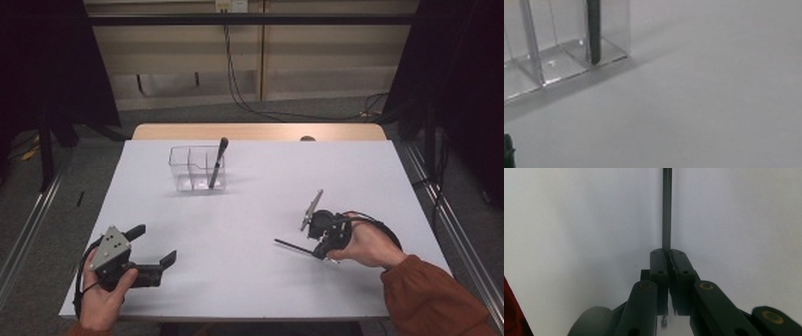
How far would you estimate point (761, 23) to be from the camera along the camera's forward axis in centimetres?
39.5

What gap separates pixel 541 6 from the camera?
251 millimetres

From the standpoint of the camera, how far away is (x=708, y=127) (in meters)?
0.25

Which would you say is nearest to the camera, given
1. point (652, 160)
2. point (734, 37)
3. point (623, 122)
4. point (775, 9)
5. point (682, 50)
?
point (652, 160)

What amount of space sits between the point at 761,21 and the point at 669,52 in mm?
122

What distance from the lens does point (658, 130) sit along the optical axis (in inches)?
9.61

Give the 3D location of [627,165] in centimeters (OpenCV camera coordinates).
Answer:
(-1.5, 4.8, 21.6)

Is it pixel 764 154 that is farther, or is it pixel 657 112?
pixel 657 112

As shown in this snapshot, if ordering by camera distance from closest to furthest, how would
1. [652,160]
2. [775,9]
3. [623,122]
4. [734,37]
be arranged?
[652,160] < [623,122] < [734,37] < [775,9]

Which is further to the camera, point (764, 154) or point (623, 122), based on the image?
point (623, 122)

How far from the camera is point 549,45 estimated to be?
268 millimetres

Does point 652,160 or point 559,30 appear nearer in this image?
point 652,160

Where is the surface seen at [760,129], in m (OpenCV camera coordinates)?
(0.072, 0.031, 0.246)

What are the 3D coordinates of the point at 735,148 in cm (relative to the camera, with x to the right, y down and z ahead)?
(5.2, 4.0, 23.0)

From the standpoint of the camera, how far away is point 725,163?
21.9 cm

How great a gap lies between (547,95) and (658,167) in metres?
0.11

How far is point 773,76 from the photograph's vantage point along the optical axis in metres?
0.30

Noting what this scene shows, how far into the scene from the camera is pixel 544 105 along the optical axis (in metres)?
0.27

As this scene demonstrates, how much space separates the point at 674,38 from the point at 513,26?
0.524 feet

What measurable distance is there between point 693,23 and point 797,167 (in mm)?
211

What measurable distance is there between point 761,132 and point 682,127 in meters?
0.05

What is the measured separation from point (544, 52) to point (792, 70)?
19.9 cm

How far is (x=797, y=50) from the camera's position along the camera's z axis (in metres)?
0.34
